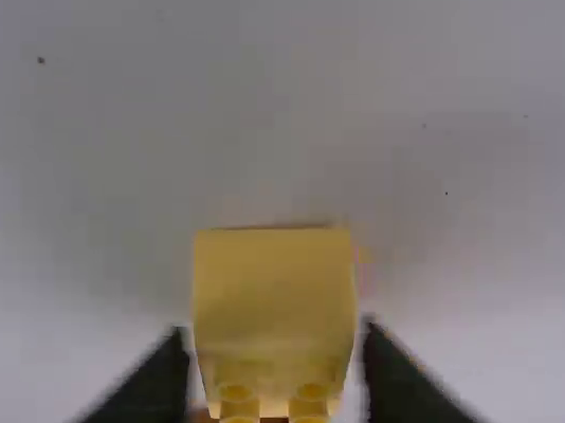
what is distance of the light yellow block at 274,295 to the camera
[cm] A rough figure will do. Digits only.

8

vertical offset, wrist-cam image, gripper line to the light yellow block at 274,295
[cm] A rough figure will do.

up by 2

